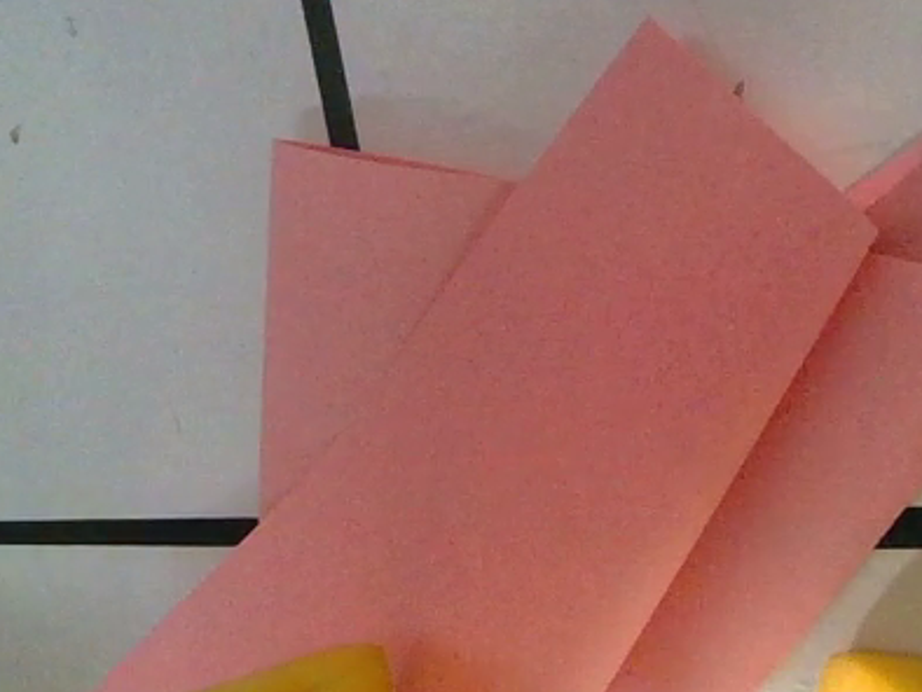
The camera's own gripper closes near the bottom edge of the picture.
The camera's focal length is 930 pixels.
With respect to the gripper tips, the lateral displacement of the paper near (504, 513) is 1 centimetre left.
